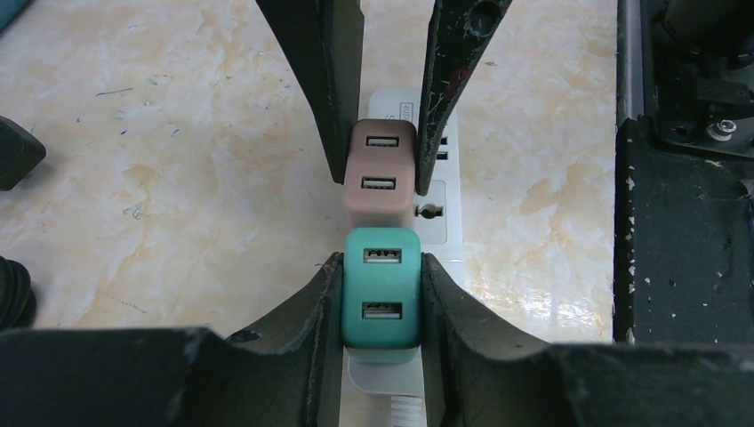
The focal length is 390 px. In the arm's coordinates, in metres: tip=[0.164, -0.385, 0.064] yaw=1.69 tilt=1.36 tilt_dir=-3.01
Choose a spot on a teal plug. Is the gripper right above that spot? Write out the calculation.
Teal plug: pixel (381, 319)
Going straight down, the gripper lands at: (383, 263)
Gap right in the picture ~ 0.001 m
Gap up in the picture ~ -0.026 m
Picture right, in the arm's axes = (cos(yaw), sin(yaw)) = (cos(1.69), sin(1.69)) = (-0.119, 0.993)
Picture up, in the arm's axes = (-sin(yaw), cos(yaw)) = (-0.993, -0.119)
Move = gap right * picture right + gap up * picture up = 0.001 * (-0.119, 0.993) + (-0.026) * (-0.993, -0.119) = (0.026, 0.004) m
New position = tip + move = (0.164, -0.385) + (0.026, 0.004) = (0.190, -0.381) m
Distance to move = sqrt(0.026**2 + 0.004**2) = 0.026 m
Lined up (within 0.02 m)? 0.026 >= 0.02, so no
